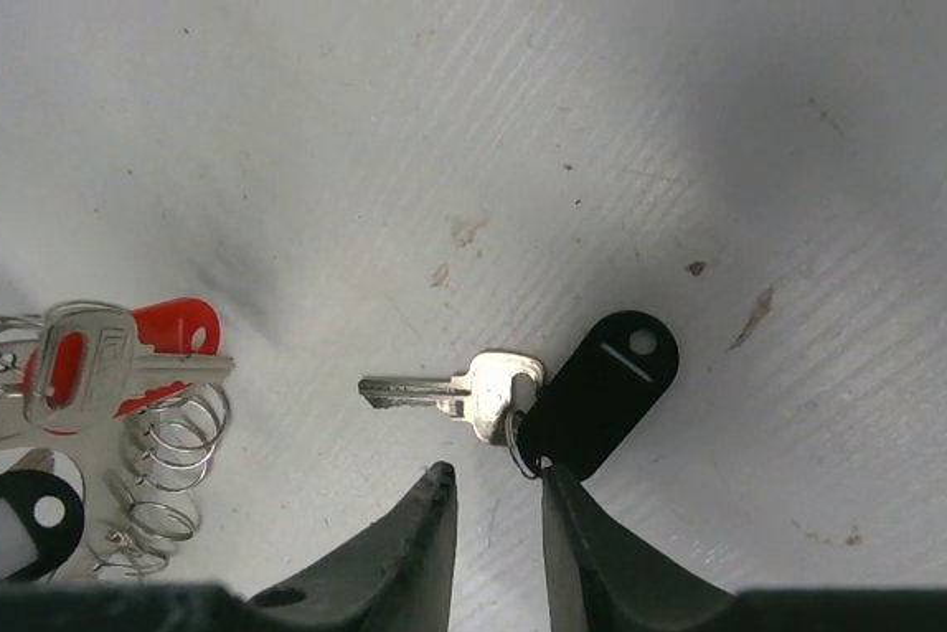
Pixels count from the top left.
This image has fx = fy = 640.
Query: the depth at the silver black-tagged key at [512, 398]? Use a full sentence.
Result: In this image, the depth of the silver black-tagged key at [512, 398] is roughly 16.1 cm.
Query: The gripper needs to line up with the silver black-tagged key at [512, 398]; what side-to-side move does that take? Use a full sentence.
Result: The sideways correction needed to align the end effector with the silver black-tagged key at [512, 398] is 0.3 cm right.
